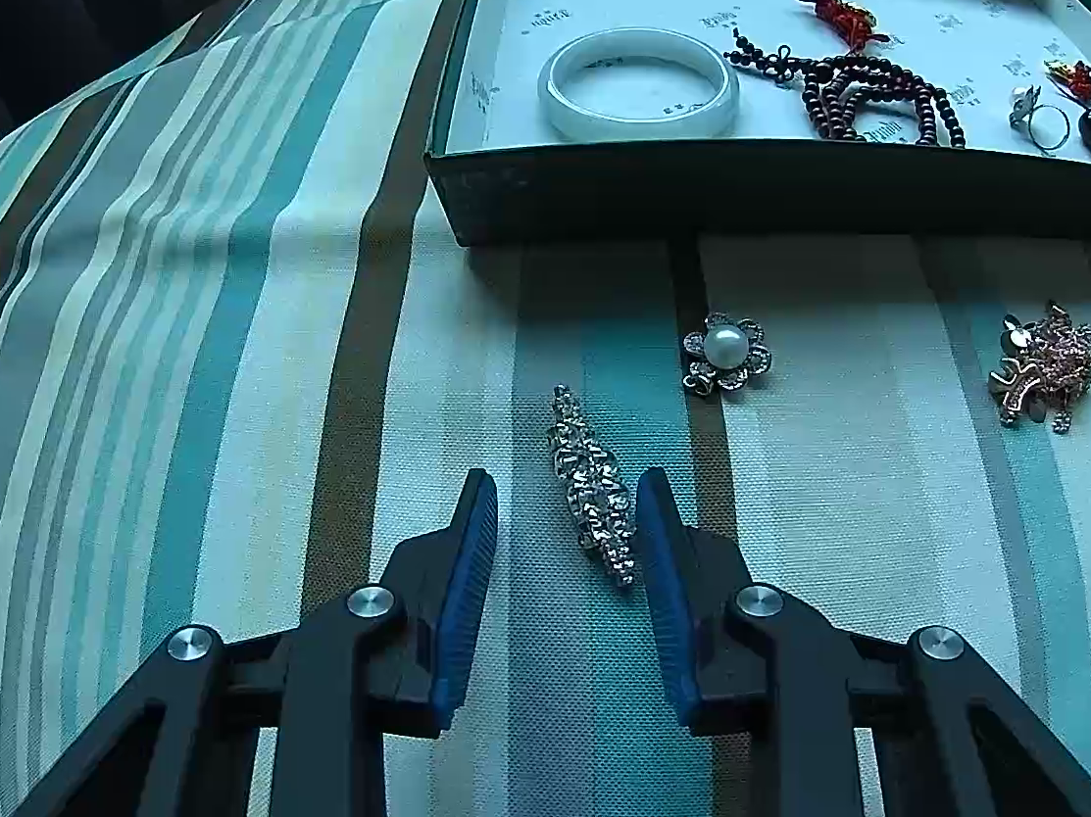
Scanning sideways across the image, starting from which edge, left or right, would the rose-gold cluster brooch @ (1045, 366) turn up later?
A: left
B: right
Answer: A
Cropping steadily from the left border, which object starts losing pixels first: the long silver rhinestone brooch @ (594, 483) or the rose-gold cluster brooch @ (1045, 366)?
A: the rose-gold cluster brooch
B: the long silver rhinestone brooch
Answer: B
